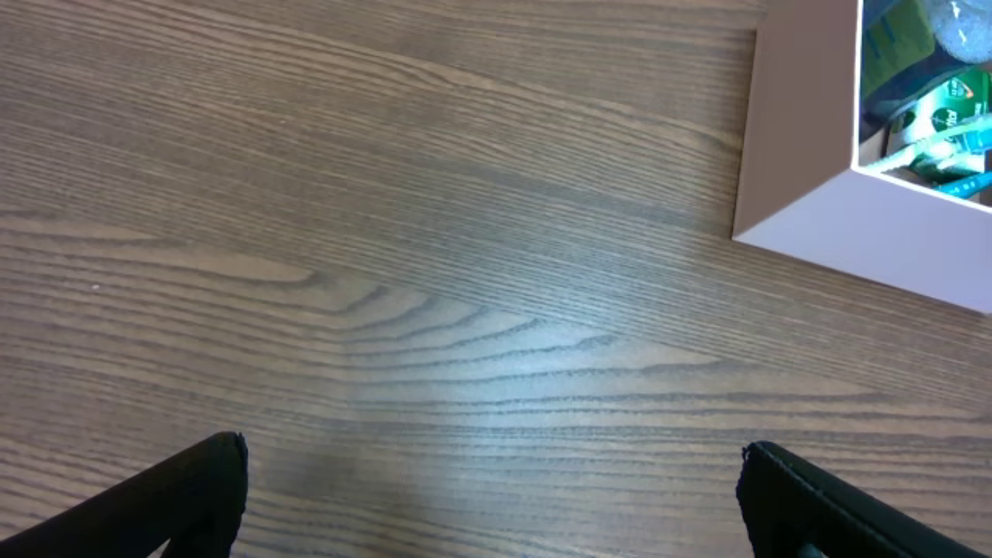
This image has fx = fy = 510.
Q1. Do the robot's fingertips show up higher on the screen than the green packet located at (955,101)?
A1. no

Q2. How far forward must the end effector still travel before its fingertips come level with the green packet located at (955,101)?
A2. approximately 12 in

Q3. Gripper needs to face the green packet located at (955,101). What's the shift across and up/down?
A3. 13 in to the right, then 1 in up

